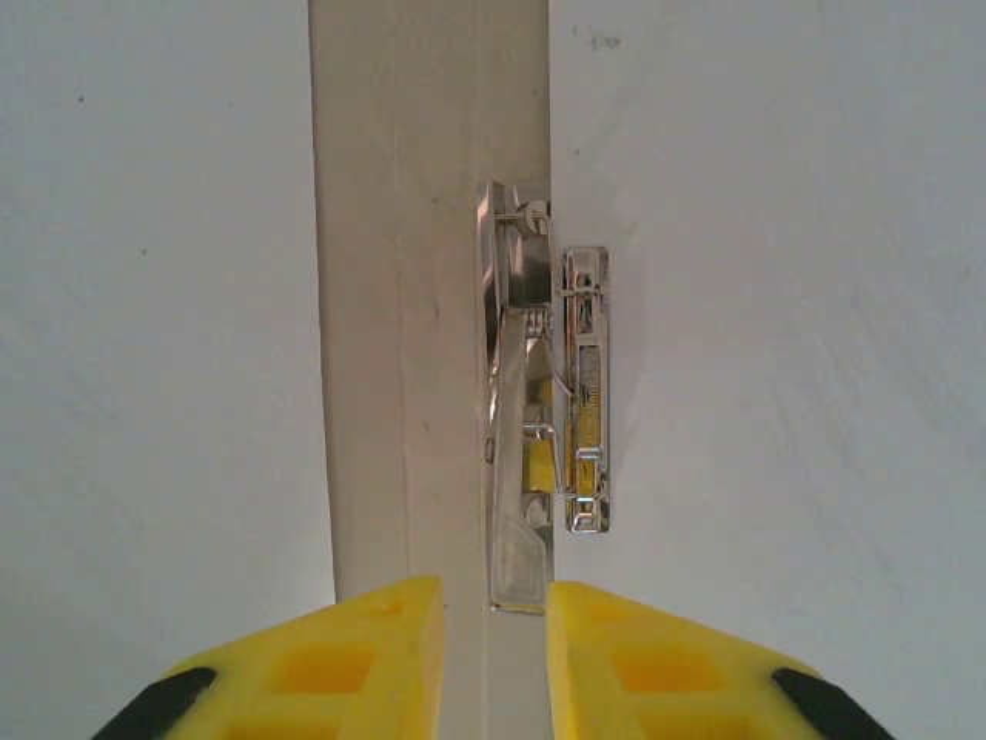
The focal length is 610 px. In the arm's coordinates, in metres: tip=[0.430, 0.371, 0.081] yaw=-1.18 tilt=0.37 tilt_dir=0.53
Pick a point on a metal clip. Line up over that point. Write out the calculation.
Metal clip: at (532, 401)
Spot straight below the gripper: (510, 502)
Error right in the picture ≈ 0.005 m
Error up in the picture ≈ 0.026 m
Picture right, in the arm's axes = (cos(yaw), sin(yaw)) = (cos(-1.18), sin(-1.18)) = (0.381, -0.925)
Picture up, in the arm's axes = (-sin(yaw), cos(yaw)) = (0.925, 0.381)
Move = error right · picture right + error up · picture up = 0.005 · (0.381, -0.925) + 0.026 · (0.925, 0.381) = (0.026, 0.005) m
Target = tip + move = (0.430, 0.371) + (0.026, 0.005) = (0.456, 0.376) m
Distance to move = √(0.026² + 0.005²) = 0.026 m
Lined up already (within 0.02 m)? 0.026 ≥ 0.02, so no
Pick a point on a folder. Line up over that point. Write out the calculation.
Folder: at (393, 309)
Spot straight below the gripper: (510, 502)
Error right in the picture ≈ -0.029 m
Error up in the picture ≈ 0.049 m
Picture right, in the arm's axes = (cos(yaw), sin(yaw)) = (cos(-1.18), sin(-1.18)) = (0.381, -0.925)
Picture up, in the arm's axes = (-sin(yaw), cos(yaw)) = (0.925, 0.381)
Move = error right · picture right + error up · picture up = -0.029 · (0.381, -0.925) + 0.049 · (0.925, 0.381) = (0.034, 0.045) m
Target = tip + move = (0.430, 0.371) + (0.034, 0.045) = (0.464, 0.416) m
Distance to move = √(0.034² + 0.045²) = 0.056 m
Lined up already (within 0.02 m)? 0.056 ≥ 0.02, so no
